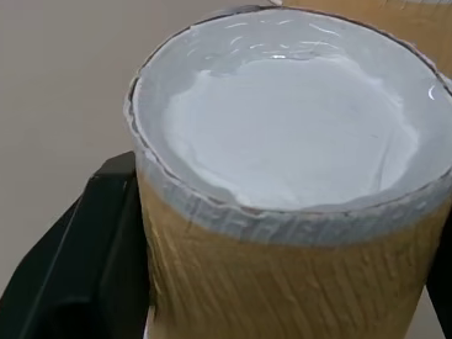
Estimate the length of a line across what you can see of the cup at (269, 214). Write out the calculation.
Actual size ≈ 4.4 cm
Edge pixels: (143, 214), (446, 214)
Size in pixels = 446 − 143 = 303 px
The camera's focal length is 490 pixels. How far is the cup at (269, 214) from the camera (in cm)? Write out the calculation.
Distance = focal length × actual size ÷ size in pixels = 490 × 4.4 ÷ 303 = 7.1 cm
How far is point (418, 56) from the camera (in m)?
0.082
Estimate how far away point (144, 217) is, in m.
0.073
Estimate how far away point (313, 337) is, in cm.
6.8
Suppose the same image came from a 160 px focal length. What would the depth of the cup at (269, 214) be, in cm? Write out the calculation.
Distance = focal length × actual size ÷ size in pixels = 160 × 4.4 ÷ 303 = 2.3 cm
